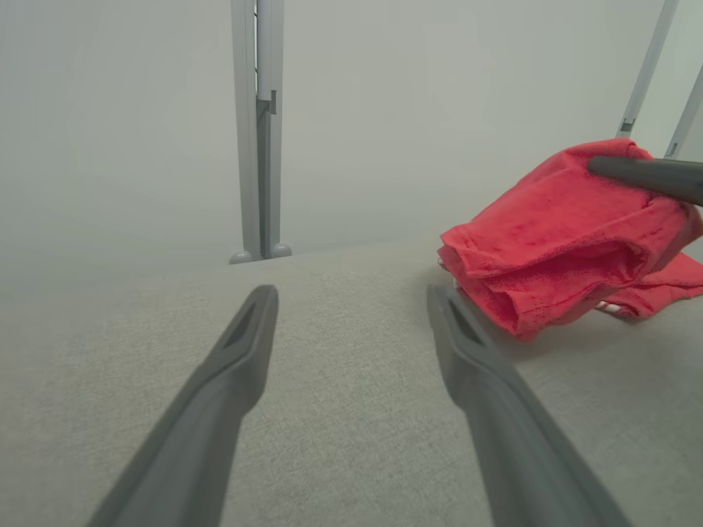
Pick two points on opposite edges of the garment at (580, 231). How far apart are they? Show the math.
Physical size ≈ 13.0 cm
Edge pixels: (478, 305), (639, 189)
Apparent size = sqrt((639 - 478)^2 + (305 - 189)^2) = 198 px
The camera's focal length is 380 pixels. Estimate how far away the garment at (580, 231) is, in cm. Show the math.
Distance from the camera = focal length * physical size / apparent size = 380 * 13.0 / 198 = 24.9 cm
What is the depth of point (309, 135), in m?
0.636
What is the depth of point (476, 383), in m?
0.076
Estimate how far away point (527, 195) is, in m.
0.268
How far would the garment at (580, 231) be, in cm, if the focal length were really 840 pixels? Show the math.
Distance from the camera = focal length * physical size / apparent size = 840 * 13.0 / 198 = 55.2 cm
